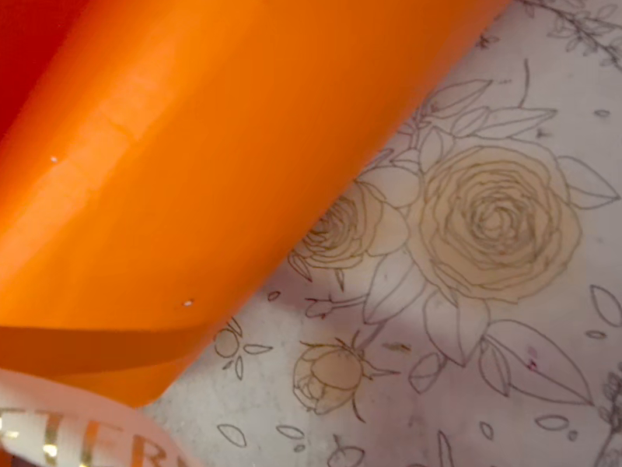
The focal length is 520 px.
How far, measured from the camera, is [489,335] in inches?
5.53

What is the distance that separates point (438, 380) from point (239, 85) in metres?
0.089

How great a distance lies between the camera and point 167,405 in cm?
14.7

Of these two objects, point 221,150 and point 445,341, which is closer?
point 221,150

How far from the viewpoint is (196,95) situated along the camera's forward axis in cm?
8.7

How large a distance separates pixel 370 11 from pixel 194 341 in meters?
0.077

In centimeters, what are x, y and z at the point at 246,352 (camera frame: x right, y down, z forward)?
(-1.9, 3.2, 14.7)

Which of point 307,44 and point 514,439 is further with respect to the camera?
point 514,439

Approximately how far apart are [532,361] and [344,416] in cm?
4.7

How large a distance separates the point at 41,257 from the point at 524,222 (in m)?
0.117

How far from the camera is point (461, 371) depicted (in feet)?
0.458

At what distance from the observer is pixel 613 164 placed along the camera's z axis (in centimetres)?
14.5

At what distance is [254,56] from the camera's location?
0.287 ft

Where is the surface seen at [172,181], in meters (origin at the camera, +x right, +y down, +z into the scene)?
(-0.026, -0.009, 0.095)

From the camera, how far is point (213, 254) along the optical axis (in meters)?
0.108

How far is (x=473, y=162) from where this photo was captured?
0.150 meters

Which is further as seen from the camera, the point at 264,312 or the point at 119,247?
the point at 264,312

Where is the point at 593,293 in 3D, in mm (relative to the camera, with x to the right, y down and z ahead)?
(65, 14, 140)

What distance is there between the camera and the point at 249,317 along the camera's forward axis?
149 mm

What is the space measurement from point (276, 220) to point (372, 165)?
50mm

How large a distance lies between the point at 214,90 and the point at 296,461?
3.75 inches
